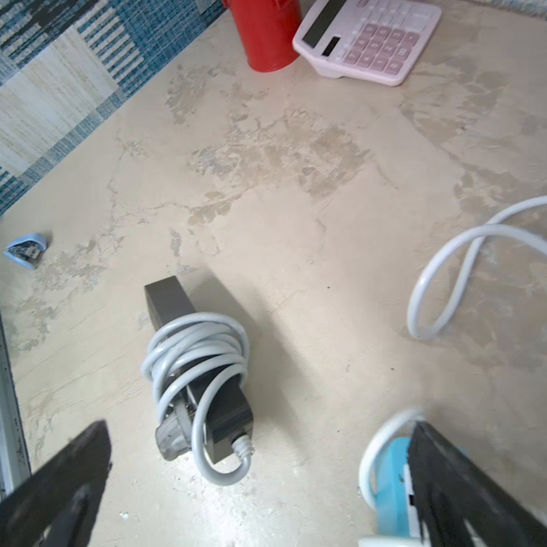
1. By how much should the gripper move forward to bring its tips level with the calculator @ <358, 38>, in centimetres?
39.7
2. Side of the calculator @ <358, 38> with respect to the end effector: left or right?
right
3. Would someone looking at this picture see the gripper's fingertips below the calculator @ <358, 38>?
yes
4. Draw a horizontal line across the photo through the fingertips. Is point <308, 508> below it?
yes
